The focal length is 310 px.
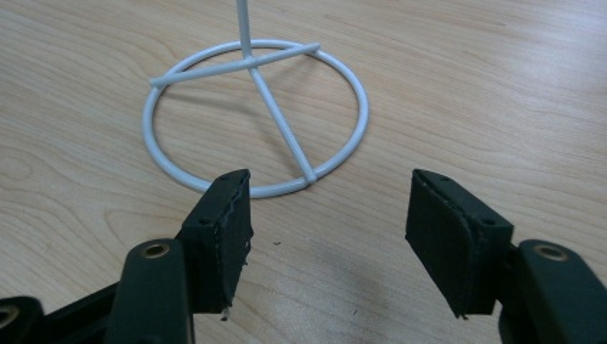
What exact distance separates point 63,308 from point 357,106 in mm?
172

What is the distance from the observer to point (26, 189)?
0.157 metres

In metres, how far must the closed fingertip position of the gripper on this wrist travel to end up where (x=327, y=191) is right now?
0.046

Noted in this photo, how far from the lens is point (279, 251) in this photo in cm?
14.0

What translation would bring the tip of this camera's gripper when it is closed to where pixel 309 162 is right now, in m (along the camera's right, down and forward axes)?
(-0.005, -0.011, 0.057)

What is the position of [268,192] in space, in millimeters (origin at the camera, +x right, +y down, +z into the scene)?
(-17, 10, 154)

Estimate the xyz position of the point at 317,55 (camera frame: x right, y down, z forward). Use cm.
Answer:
(1.0, -8.4, 22.3)

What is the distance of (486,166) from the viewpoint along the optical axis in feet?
0.556

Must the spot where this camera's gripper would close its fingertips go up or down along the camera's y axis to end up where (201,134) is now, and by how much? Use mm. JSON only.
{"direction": "up", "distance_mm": 28}

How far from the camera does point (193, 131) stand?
0.182 metres

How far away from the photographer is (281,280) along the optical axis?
0.434 ft

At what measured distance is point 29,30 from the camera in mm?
243

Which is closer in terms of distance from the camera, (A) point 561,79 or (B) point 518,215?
(B) point 518,215

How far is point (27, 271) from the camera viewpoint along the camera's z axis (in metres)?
0.133

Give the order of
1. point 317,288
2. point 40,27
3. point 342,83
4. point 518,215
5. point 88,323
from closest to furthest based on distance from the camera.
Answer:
point 88,323 < point 317,288 < point 518,215 < point 342,83 < point 40,27

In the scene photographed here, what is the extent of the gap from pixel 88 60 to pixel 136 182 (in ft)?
0.410

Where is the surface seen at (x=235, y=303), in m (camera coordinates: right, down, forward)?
(-0.027, 0.053, 0.126)

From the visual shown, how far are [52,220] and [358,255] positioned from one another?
14.5cm

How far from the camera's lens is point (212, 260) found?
2.74 inches

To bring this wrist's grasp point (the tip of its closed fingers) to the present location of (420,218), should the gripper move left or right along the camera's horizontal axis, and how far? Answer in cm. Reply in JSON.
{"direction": "right", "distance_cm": 2.6}

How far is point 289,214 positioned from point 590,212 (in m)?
0.149

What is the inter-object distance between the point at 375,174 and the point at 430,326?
0.075 metres

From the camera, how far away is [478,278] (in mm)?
70

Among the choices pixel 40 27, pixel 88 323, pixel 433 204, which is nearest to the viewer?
pixel 88 323

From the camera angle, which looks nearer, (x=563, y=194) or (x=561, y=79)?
(x=563, y=194)

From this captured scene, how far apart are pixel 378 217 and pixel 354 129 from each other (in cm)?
5.5

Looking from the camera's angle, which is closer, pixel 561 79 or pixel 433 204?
pixel 433 204
